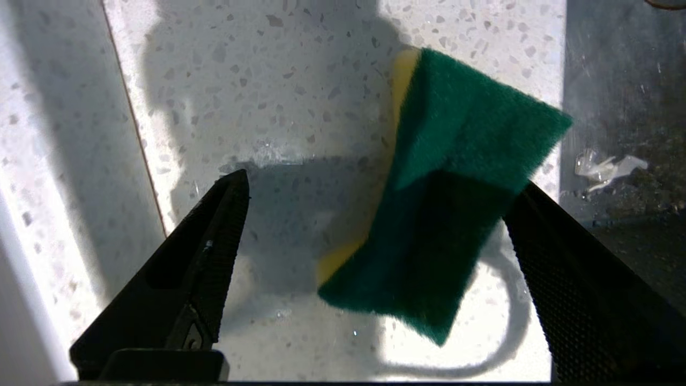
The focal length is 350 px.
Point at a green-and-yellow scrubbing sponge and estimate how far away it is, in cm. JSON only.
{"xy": [479, 133], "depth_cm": 11.1}
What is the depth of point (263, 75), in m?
0.123
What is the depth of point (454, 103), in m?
0.109
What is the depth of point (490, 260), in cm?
14.4
